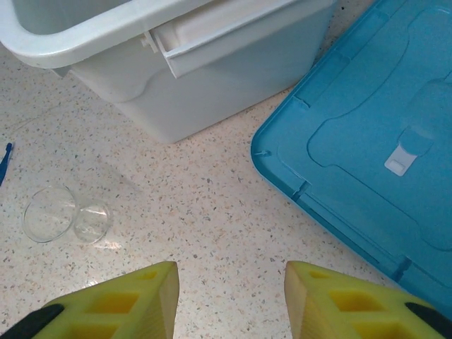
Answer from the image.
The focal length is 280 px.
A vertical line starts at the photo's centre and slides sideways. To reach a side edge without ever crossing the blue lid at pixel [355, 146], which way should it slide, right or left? Left.
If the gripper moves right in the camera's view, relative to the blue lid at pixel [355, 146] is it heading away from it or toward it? Toward it.
